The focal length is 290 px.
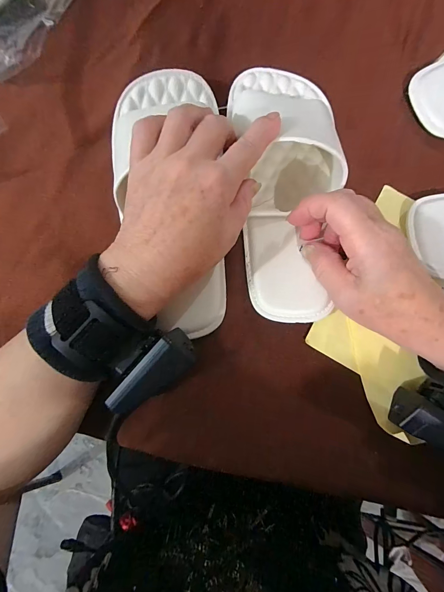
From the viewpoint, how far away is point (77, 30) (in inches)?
11.18

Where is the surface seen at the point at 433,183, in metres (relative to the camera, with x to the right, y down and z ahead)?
(0.209, -0.111, 0.282)

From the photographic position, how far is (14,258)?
0.247m

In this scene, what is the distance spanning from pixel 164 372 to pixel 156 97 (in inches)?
9.37

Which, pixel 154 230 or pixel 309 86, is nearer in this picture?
pixel 154 230

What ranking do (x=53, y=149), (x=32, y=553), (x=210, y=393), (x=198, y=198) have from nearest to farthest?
(x=198, y=198)
(x=210, y=393)
(x=53, y=149)
(x=32, y=553)

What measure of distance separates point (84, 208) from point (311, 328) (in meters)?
0.230

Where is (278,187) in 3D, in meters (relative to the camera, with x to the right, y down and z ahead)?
(0.050, -0.097, 0.255)

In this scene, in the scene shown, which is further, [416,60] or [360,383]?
[416,60]

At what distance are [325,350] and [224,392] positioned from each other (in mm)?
93

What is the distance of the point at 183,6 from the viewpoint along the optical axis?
0.297 meters

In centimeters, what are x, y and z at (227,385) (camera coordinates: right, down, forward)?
(0.5, 7.5, 23.9)

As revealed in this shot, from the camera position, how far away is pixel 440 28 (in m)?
0.297

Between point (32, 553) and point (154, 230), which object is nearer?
point (154, 230)

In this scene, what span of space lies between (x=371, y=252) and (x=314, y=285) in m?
0.062

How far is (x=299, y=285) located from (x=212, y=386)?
0.111 m

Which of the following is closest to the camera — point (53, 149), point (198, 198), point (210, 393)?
point (198, 198)

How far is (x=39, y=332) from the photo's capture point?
0.570 feet

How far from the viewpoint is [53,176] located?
26.1cm

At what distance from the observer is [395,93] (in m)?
0.281

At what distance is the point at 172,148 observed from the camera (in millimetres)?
187

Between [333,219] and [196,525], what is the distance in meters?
0.362

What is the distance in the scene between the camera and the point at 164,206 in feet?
0.583
